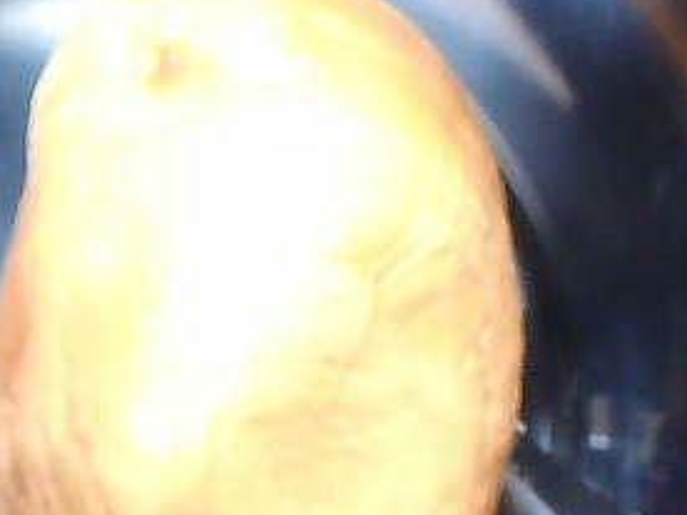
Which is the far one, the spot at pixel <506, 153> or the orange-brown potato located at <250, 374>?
the spot at pixel <506, 153>
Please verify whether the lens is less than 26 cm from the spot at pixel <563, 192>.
Yes.
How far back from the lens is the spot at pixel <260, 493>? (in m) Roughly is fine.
That's 0.09 m.
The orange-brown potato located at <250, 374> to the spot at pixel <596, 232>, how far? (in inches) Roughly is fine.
Approximately 4 in.
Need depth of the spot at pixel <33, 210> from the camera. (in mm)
95 mm from the camera.
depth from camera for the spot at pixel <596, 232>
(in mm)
Roughly 167 mm.
